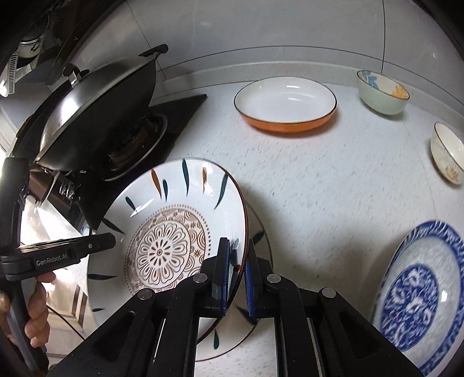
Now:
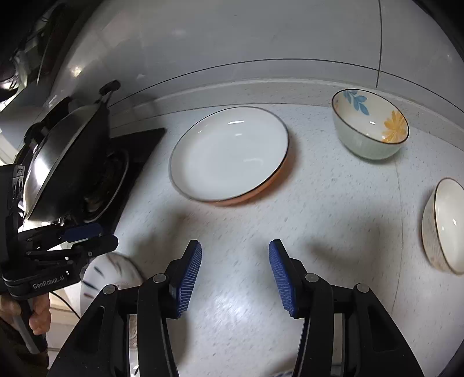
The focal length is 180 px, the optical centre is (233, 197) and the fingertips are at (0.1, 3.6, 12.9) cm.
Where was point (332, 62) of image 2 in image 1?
[350, 53]
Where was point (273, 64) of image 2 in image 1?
[308, 50]
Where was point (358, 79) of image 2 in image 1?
[368, 67]
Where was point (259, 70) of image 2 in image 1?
[296, 54]
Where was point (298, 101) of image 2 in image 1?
[325, 80]
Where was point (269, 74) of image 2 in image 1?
[303, 57]
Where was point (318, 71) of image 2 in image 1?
[342, 58]
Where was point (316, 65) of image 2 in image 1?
[338, 54]
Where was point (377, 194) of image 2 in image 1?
[397, 135]
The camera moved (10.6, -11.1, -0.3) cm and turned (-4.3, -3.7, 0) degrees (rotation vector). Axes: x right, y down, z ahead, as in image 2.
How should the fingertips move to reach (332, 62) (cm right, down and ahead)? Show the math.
Same point in image 1: (350, 53)
Lens distortion: too large to triangulate
Depth: about 16.6 cm
Right of the camera: about 13.6 cm
Down from the camera: about -18.7 cm
From the fingertips = (right, down, depth) - fingertips = (13.6, -18.7, 16.6) - (0.1, 3.6, 12.9) = (13.5, -22.3, 3.7) cm
Between the fingers? no
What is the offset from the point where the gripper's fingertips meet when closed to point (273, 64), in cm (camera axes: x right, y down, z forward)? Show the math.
Same point in image 1: (308, 50)
Lens distortion: too large to triangulate
Depth: about 20.8 cm
Right of the camera: about 6.0 cm
Down from the camera: about -19.9 cm
From the fingertips = (right, down, depth) - fingertips = (6.0, -19.9, 20.8) - (0.1, 3.6, 12.9) = (5.9, -23.5, 7.9) cm
Between the fingers? no
